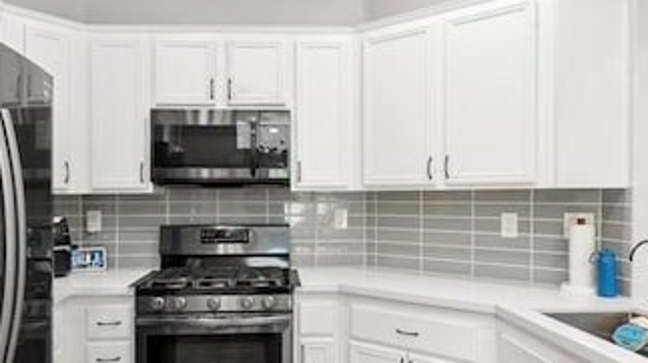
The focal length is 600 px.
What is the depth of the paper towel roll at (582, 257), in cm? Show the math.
Endpoints: (580, 213), (580, 292)
Physical size: about 34.9 cm
Apparent size = 292 - 213 = 79 px
Depth = focal length * physical size / apparent size = 600 * 34.9 / 79 = 265.1 cm
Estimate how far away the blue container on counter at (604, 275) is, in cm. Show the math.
Endpoints: (604, 247), (607, 298)
Physical size: about 21.6 cm
Apparent size = sqrt((607 - 604)^2 + (298 - 247)^2) = 51 px
Depth = focal length * physical size / apparent size = 600 * 21.6 / 51 = 254.1 cm
